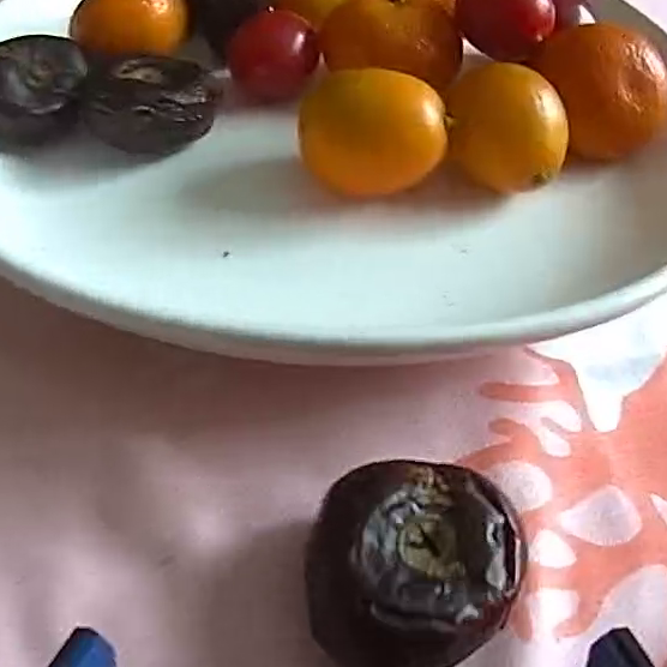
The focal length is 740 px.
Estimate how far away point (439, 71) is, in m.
0.210
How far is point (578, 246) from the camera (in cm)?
19.6
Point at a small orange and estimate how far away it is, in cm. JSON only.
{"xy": [371, 130], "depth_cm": 17.8}
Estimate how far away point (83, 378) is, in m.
0.173
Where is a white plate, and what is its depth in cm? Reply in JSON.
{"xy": [217, 244], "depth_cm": 18.9}
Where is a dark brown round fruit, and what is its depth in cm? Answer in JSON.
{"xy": [418, 558], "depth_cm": 12.5}
